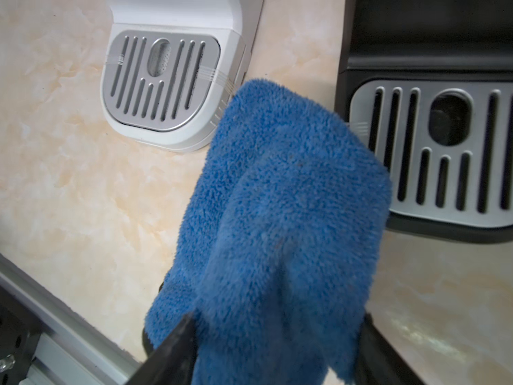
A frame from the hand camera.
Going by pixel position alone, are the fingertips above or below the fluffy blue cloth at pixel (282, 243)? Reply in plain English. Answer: In the photo, the fingertips are below the fluffy blue cloth at pixel (282, 243).
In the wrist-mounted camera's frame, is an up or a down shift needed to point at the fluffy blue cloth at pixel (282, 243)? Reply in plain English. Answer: The answer is up.
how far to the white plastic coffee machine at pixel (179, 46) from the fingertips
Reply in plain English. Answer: Estimated at 7.2 in.
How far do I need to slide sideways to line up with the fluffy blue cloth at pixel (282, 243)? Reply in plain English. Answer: My estimate is 0.1 in right.
